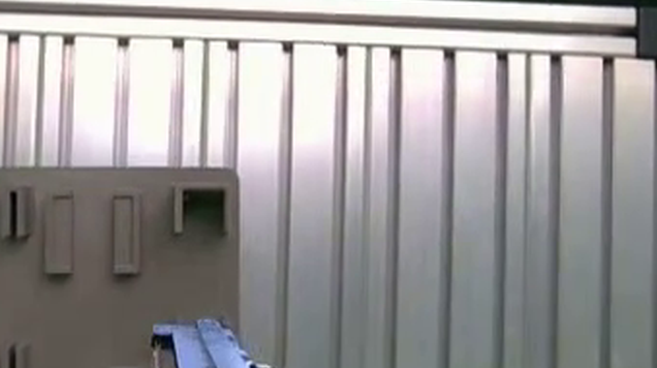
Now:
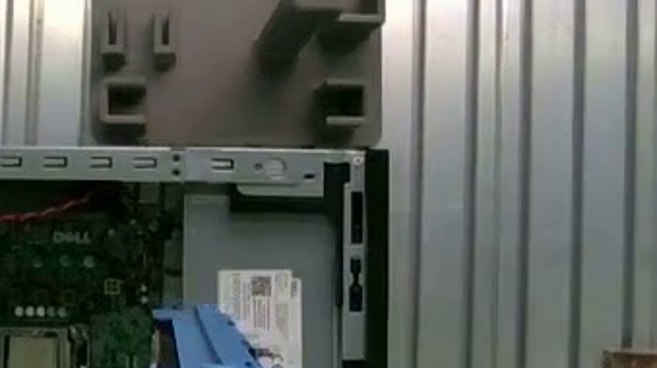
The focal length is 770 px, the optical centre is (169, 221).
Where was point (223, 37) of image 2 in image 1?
out of view
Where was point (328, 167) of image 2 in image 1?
out of view
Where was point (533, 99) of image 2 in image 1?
out of view
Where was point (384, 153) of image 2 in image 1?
out of view
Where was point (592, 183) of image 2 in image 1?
out of view
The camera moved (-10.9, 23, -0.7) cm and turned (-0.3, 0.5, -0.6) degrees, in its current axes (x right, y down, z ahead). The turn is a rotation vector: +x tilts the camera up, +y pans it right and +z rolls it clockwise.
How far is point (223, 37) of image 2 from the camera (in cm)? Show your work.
Match in image 1: out of view, so can't triangulate
Depth by eye: about 54.3 cm
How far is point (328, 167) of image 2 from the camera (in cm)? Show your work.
Match in image 1: out of view, so can't triangulate
Depth by eye: about 38.0 cm
